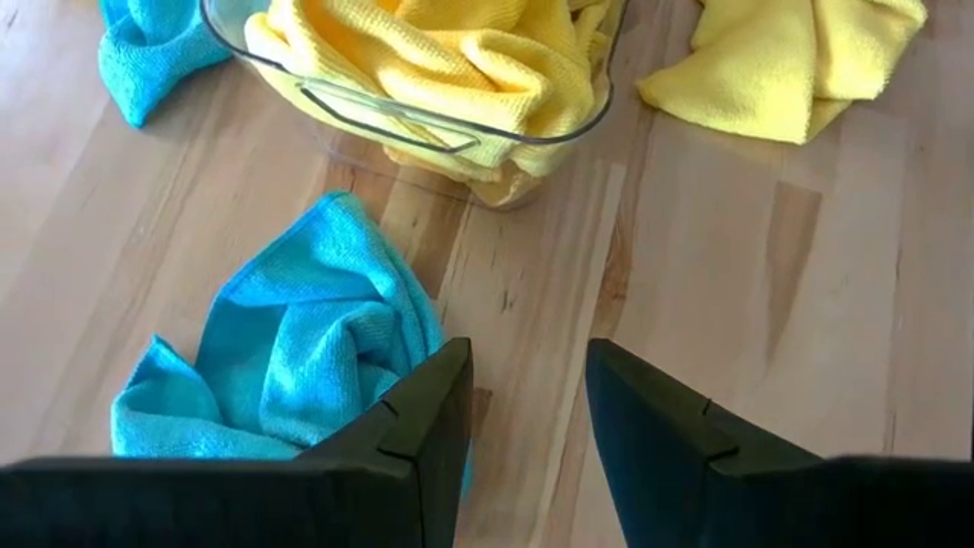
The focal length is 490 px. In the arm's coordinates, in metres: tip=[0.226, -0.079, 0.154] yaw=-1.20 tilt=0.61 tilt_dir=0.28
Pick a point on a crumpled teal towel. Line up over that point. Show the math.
Crumpled teal towel: pixel (291, 343)
Going straight down, the gripper lands at: (490, 391)
Gap right in the picture: about -0.099 m
Gap up in the picture: about 0.021 m
Picture right, in the arm's axes = (cos(yaw), sin(yaw)) = (cos(-1.20), sin(-1.20)) = (0.362, -0.932)
Picture up, in the arm's axes = (-sin(yaw), cos(yaw)) = (0.932, 0.362)
Move = gap right * picture right + gap up * picture up = -0.099 * (0.362, -0.932) + 0.021 * (0.932, 0.362) = (-0.016, 0.100) m
New position = tip + move = (0.226, -0.079) + (-0.016, 0.100) = (0.210, 0.021) m
Distance to move = sqrt((-0.016)^2 + 0.100^2) = 0.101 m
Lined up before moving (within 0.02 m)? 0.101 >= 0.02, so no
